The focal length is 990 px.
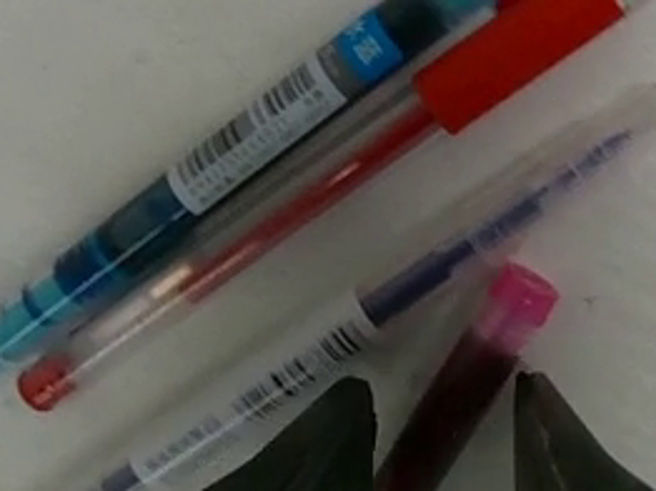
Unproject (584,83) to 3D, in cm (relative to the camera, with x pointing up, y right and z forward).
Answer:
(2.3, 3.6, 13.7)

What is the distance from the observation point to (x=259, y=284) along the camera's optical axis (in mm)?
159

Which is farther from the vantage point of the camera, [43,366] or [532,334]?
[43,366]

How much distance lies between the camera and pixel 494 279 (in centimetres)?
14.6

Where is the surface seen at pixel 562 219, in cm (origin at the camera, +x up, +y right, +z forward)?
(0.4, 3.4, 14.1)

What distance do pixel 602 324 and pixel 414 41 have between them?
0.161ft

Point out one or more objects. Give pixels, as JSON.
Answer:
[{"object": "clear barrel", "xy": [524, 41]}, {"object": "blue-and-teal clear pen", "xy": [236, 149]}]

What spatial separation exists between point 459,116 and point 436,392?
0.141ft

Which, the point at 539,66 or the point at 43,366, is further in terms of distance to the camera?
the point at 43,366

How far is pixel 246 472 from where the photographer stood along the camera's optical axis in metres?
0.10

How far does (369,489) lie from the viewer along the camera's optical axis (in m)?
0.14

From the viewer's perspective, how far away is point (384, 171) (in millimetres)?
149

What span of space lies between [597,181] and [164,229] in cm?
6.5

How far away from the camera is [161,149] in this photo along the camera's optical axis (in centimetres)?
16.0

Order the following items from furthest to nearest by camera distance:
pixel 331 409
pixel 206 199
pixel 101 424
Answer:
1. pixel 101 424
2. pixel 206 199
3. pixel 331 409

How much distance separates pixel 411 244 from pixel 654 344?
0.128 ft

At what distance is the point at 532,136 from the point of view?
0.14 meters

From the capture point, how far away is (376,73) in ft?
0.46
